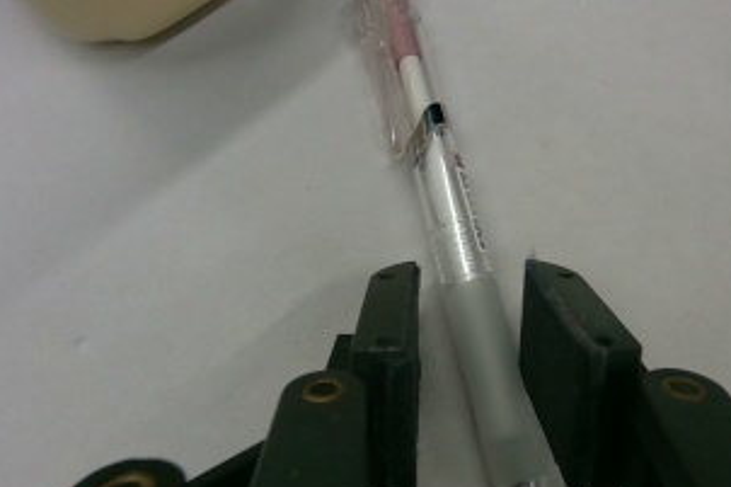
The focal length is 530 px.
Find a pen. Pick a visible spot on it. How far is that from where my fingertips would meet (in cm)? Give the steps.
Where the fingertips would meet: pixel (476, 299), depth ≈ 11.2 cm
Pen: pixel (511, 442), depth ≈ 9.6 cm
Forward = object depth - fingertip depth = 9.6 - 11.2 = -1.6 cm
Right of the fingertips ≈ 0.5 cm
Down from the fingertips ≈ 2.5 cm
Distance = sqrt(forward^2 + right^2 + down^2) = sqrt((-1.6)^2 + 0.5^2 + 2.5^2) = 3.0 cm
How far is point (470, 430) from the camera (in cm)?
10.4
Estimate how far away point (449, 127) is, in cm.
11.9
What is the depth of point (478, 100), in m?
0.130
